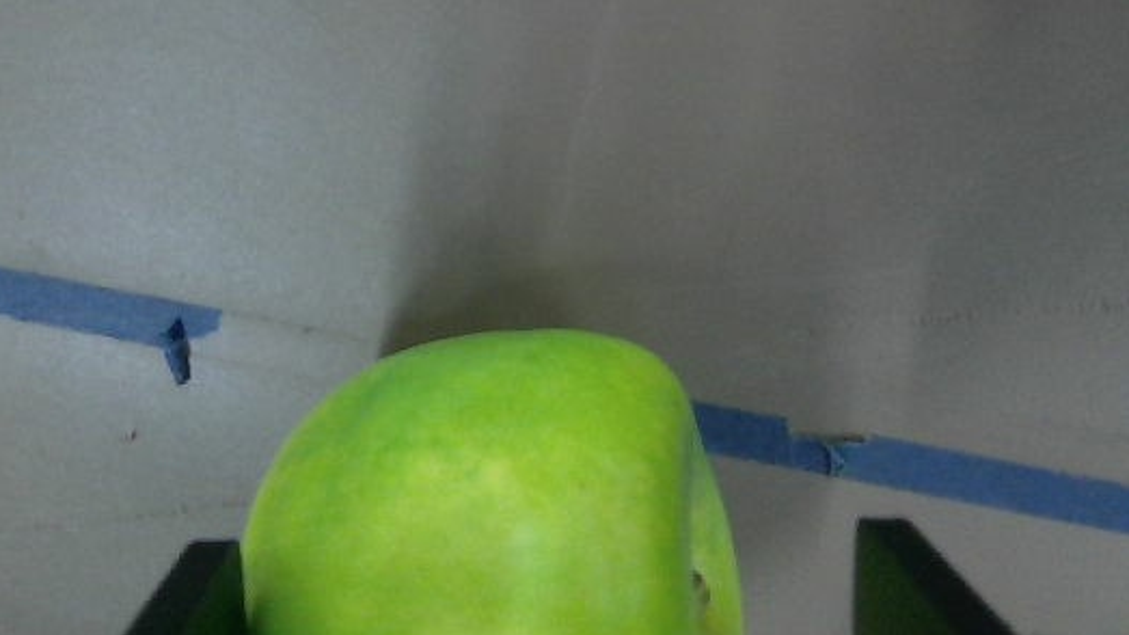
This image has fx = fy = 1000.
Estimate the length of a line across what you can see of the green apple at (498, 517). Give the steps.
Real span ~ 8.8 cm
Edges: (251, 517), (724, 517)
Span in pixels = 724 - 251 = 473 px
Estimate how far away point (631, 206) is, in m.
0.183
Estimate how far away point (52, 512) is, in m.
0.202
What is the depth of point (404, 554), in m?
0.143
